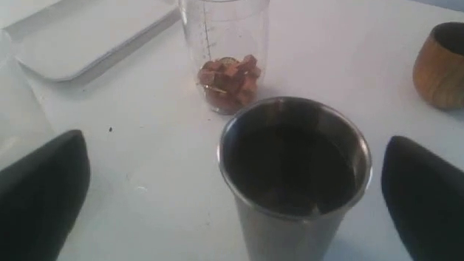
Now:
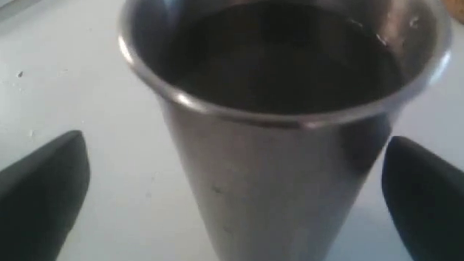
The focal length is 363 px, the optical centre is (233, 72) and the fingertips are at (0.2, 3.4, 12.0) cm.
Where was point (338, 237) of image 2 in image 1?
[325, 257]
